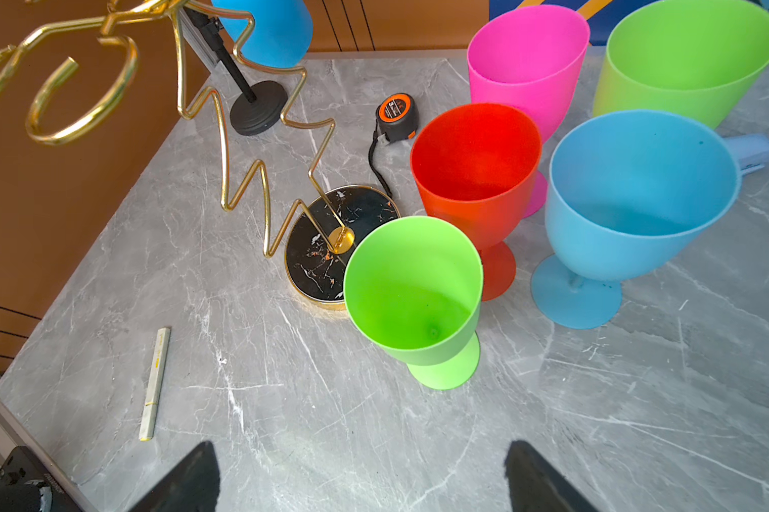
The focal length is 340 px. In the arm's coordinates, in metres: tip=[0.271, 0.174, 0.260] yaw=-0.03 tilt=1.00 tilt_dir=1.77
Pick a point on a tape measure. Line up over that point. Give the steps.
Tape measure: pixel (395, 109)
Spot straight below the gripper: (454, 464)
Offset right in the picture: about -0.029 m
Offset up in the picture: about 0.389 m
Picture right, in the arm's axes = (cos(yaw), sin(yaw)) = (cos(-0.03), sin(-0.03)) = (1.000, -0.030)
Picture up, in the arm's axes = (-sin(yaw), cos(yaw)) = (0.030, 1.000)
Move = offset right * picture right + offset up * picture up = -0.029 * (1.000, -0.030) + 0.389 * (0.030, 1.000) = (-0.017, 0.390) m
Goal = tip + move = (0.271, 0.174) + (-0.017, 0.390) = (0.254, 0.564) m
Distance to move = sqrt((-0.017)^2 + 0.390^2) = 0.390 m
Lined up already (within 0.02 m)? 0.390 >= 0.02, so no
